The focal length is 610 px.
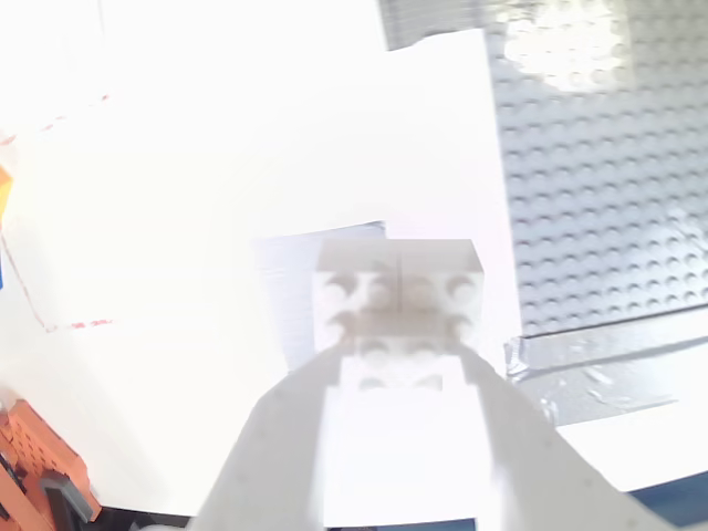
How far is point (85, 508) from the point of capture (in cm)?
27.6

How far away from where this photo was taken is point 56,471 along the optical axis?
0.864 feet

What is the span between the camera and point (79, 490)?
27.4 centimetres
